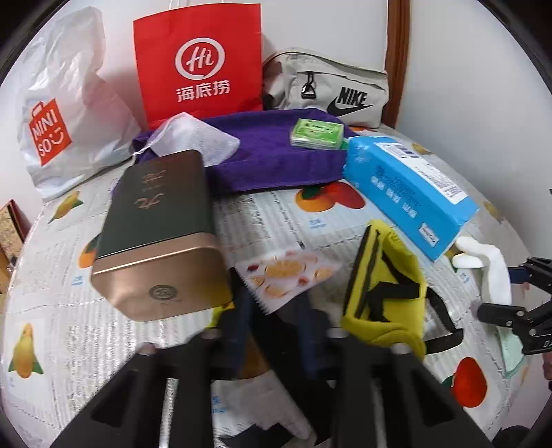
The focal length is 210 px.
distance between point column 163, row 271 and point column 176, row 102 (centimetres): 34.9
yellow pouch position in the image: column 383, row 293
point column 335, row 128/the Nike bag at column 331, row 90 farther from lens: Nike bag at column 331, row 90
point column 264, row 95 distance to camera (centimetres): 37.9
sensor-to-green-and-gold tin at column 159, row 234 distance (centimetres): 9.8
